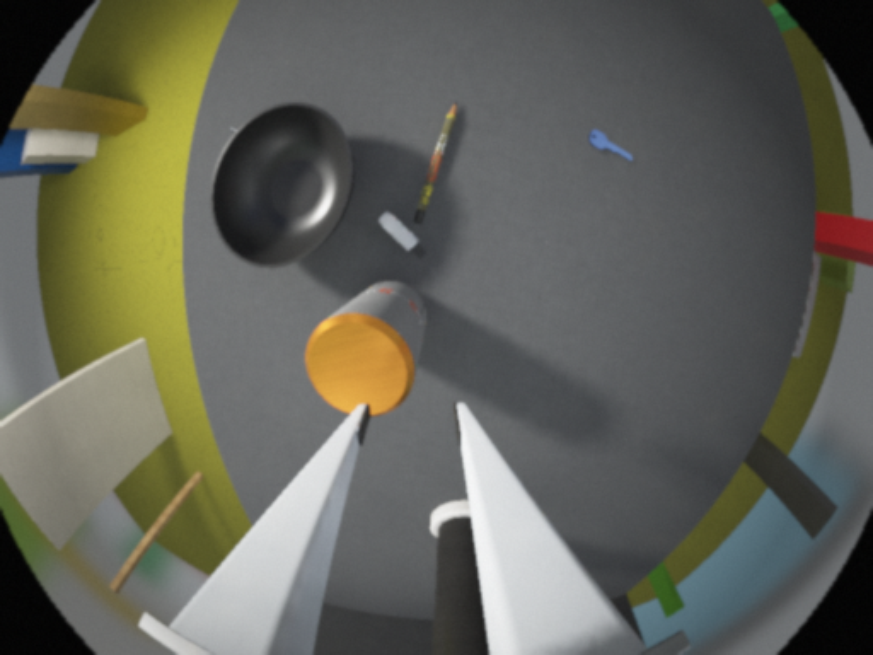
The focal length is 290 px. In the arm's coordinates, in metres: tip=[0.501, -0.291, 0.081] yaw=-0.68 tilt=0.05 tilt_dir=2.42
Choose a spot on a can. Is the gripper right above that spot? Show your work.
Can: at (369, 350)
Where the gripper would land: (428, 320)
Gap right in the image ≈ -0.026 m
Gap up in the image ≈ 0.019 m (as if seen from straight overhead; perspective puts the point's pixel below the landing spot)
Image right, in the arm's axes = (cos(yaw), sin(yaw)) = (cos(-0.68), sin(-0.68)) = (0.778, -0.629)
Image up, in the arm's axes = (-sin(yaw), cos(yaw)) = (0.629, 0.778)
Move = gap right × image right + gap up × image up = -0.026 × (0.778, -0.629) + 0.019 × (0.629, 0.778) = (-0.008, 0.031) m
New position = tip + move = (0.501, -0.291) + (-0.008, 0.031) = (0.493, -0.260) m
Length of the move = √((-0.008)² + 0.031²) = 0.032 m
Lined up (within 0.02 m)? 0.032 ≥ 0.02, so no
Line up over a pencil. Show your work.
Pencil: at (435, 166)
Where the gripper would land: (428, 320)
Gap right in the image ≈ 0.009 m
Gap up in the image ≈ 0.141 m
Image right, in the arm's axes = (cos(yaw), sin(yaw)) = (cos(-0.68), sin(-0.68)) = (0.778, -0.629)
Image up, in the arm's axes = (-sin(yaw), cos(yaw)) = (0.629, 0.778)
Move = gap right × image right + gap up × image up = 0.009 × (0.778, -0.629) + 0.141 × (0.629, 0.778) = (0.096, 0.104) m
New position = tip + move = (0.501, -0.291) + (0.096, 0.104) = (0.597, -0.187) m
Length of the move = √(0.096² + 0.104²) = 0.142 m
Already lined up (within 0.02 m)? 0.142 ≥ 0.02, so no
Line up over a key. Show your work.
Key: at (602, 144)
Where the gripper would land: (428, 320)
Gap right in the image ≈ 0.171 m
Gap up in the image ≈ 0.180 m
Image right, in the arm's axes = (cos(yaw), sin(yaw)) = (cos(-0.68), sin(-0.68)) = (0.778, -0.629)
Image up, in the arm's axes = (-sin(yaw), cos(yaw)) = (0.629, 0.778)
Move = gap right × image right + gap up × image up = 0.171 × (0.778, -0.629) + 0.180 × (0.629, 0.778) = (0.246, 0.032) m
New position = tip + move = (0.501, -0.291) + (0.246, 0.032) = (0.747, -0.259) m
Length of the move = √(0.246² + 0.032²) = 0.248 m
Already lined up (within 0.02 m)? 0.248 ≥ 0.02, so no
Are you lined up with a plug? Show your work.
Plug: at (401, 234)
Where the gripper would land: (428, 320)
Gap right in the image ≈ -0.021 m
Gap up in the image ≈ 0.080 m
Image right, in the arm's axes = (cos(yaw), sin(yaw)) = (cos(-0.68), sin(-0.68)) = (0.778, -0.629)
Image up, in the arm's axes = (-sin(yaw), cos(yaw)) = (0.629, 0.778)
Move = gap right × image right + gap up × image up = -0.021 × (0.778, -0.629) + 0.080 × (0.629, 0.778) = (0.034, 0.075) m
New position = tip + move = (0.501, -0.291) + (0.034, 0.075) = (0.535, -0.216) m
Length of the move = √(0.034² + 0.075²) = 0.082 m
Lined up (within 0.02 m)? 0.082 ≥ 0.02, so no
